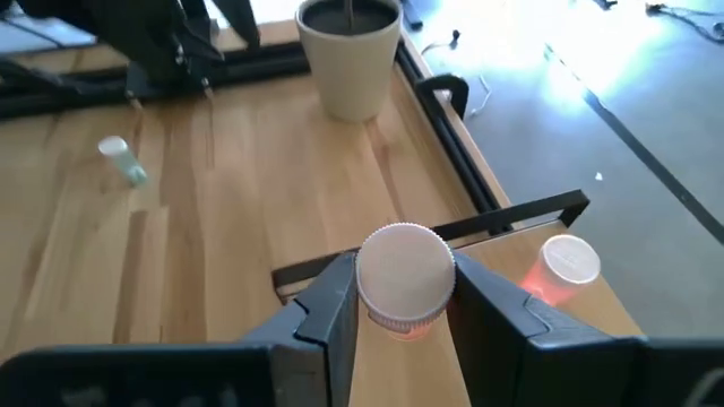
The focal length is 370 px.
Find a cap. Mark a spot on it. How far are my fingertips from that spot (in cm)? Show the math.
Where the fingertips would meet: pixel (405, 266), depth: about 10.9 cm
Cap: pixel (405, 261), depth: about 9.4 cm
Ahead = object depth - fingertip depth = 9.4 - 10.9 = -1.5 cm
Right of the fingertips: about -0.1 cm
Down from the fingertips: about -0.4 cm
Total distance = sqrt(ahead^2 + right^2 + down^2) = sqrt((-1.5)^2 + (-0.1)^2 + (-0.4)^2) = 1.6 cm
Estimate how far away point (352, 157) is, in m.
0.494
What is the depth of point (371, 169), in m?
0.483
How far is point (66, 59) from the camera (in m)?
0.614
